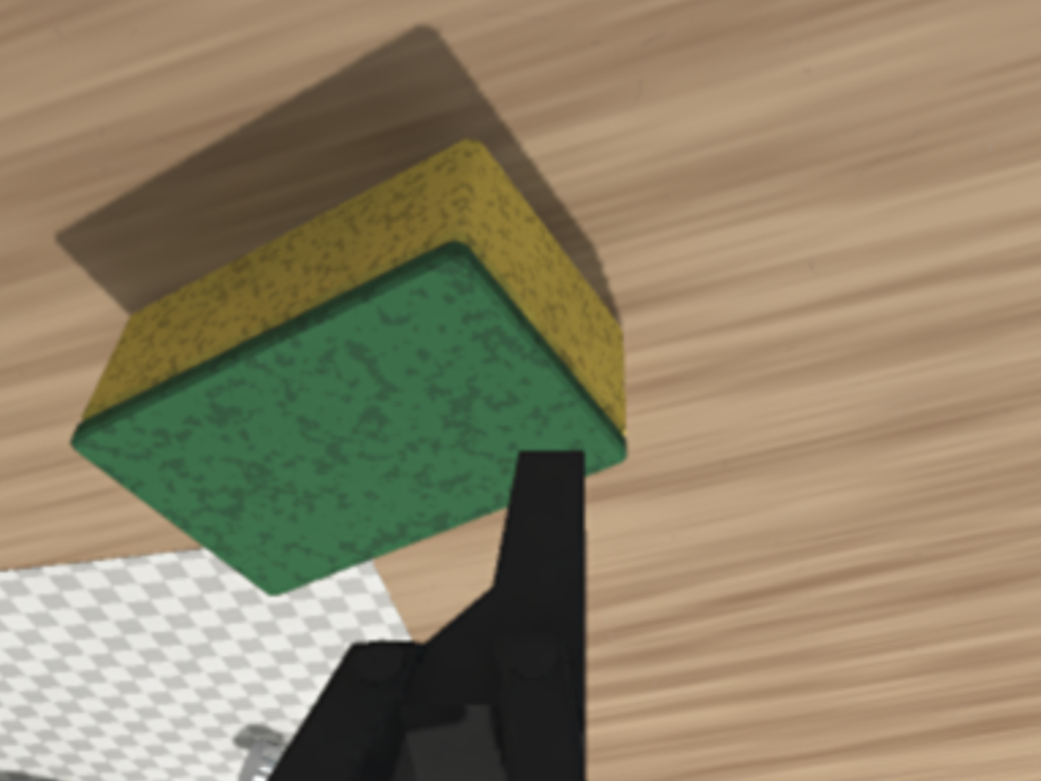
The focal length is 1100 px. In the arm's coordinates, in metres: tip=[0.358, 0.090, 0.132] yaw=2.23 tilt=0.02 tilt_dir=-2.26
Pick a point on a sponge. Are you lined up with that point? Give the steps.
Sponge: at (361, 378)
Going straight down, the gripper lands at: (812, 99)
Offset right in the picture ≈ -0.087 m
Offset up in the picture ≈ -0.037 m
Picture right, in the arm's axes = (cos(yaw), sin(yaw)) = (cos(2.23), sin(2.23)) = (-0.612, 0.790)
Picture up, in the arm's axes = (-sin(yaw), cos(yaw)) = (-0.790, -0.612)
Move = offset right * picture right + offset up * picture up = -0.087 * (-0.612, 0.790) + (-0.037) * (-0.790, -0.612) = (0.082, -0.046) m
Goal = tip + move = (0.358, 0.090) + (0.082, -0.046) = (0.440, 0.044) m
Length of the move = sqrt(0.082^2 + (-0.046)^2) = 0.094 m
Lined up (within 0.02 m)? 0.094 >= 0.02, so no
